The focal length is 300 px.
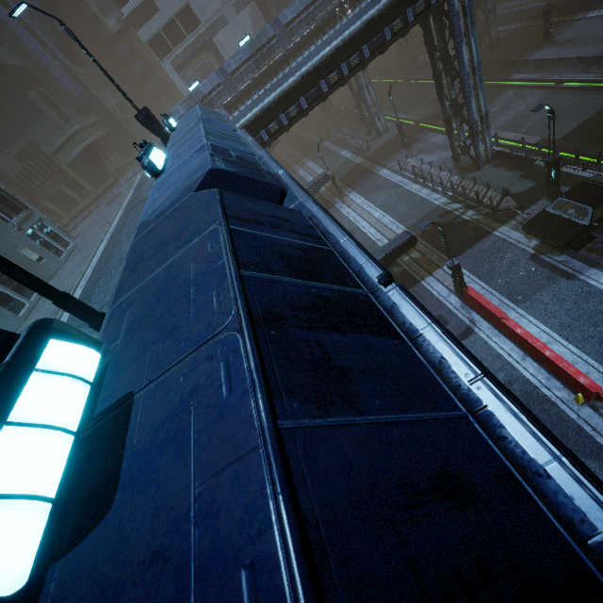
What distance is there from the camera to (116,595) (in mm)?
843

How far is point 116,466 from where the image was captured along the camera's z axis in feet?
3.88

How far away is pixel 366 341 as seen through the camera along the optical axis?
4.95ft

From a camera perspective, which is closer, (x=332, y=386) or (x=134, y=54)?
(x=332, y=386)

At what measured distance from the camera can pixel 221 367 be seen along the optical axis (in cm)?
120

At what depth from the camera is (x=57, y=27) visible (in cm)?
3603

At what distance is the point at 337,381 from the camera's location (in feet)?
3.91

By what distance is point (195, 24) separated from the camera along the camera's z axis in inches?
1665

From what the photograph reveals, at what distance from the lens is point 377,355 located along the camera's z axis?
56.5 inches

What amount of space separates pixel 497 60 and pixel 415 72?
46.1 ft

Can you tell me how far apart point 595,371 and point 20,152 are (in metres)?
49.3

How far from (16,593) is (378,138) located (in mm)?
38887

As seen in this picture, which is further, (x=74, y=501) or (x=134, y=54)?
(x=134, y=54)

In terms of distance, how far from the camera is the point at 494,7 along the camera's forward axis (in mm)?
29172

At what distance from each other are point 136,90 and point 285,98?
58.1m

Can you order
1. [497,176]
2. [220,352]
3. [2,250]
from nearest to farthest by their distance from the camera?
[220,352]
[2,250]
[497,176]

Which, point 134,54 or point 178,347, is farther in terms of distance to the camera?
point 134,54

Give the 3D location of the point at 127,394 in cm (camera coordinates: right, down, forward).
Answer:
(-85, 45, 147)

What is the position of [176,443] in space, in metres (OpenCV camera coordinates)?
(-0.45, 0.51, 1.08)

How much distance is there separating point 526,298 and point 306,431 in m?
17.7

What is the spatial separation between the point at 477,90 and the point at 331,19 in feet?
52.7

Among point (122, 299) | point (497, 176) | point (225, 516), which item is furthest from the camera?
point (497, 176)

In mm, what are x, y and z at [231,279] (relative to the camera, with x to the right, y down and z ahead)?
(-373, -118, 1602)
